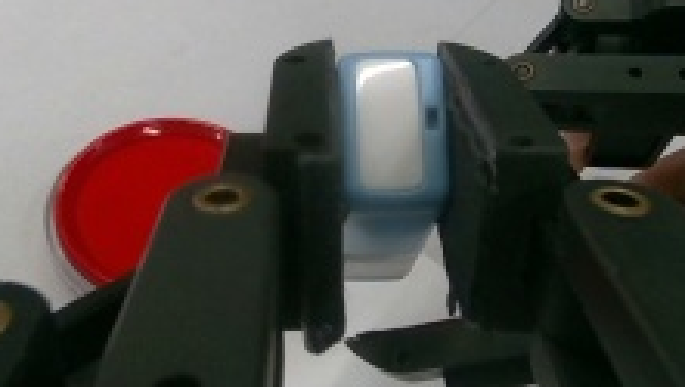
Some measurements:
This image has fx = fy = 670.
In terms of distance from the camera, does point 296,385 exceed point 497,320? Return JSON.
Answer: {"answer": true}
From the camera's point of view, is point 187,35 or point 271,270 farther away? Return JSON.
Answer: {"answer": "point 187,35"}
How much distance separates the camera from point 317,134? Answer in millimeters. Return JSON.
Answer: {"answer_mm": 91}
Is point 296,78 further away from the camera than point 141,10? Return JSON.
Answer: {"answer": false}
